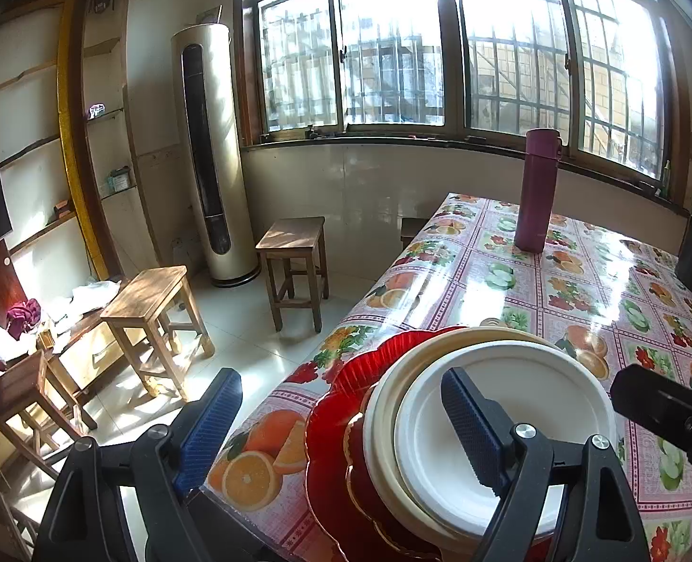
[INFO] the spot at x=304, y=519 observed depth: 0.14 m
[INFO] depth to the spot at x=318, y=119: 1.60 m
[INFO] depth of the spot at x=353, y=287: 1.77 m
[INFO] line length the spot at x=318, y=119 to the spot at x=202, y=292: 1.35 m
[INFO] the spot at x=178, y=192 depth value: 1.72 m
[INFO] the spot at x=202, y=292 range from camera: 1.80 m
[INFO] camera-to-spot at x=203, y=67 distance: 1.17 m
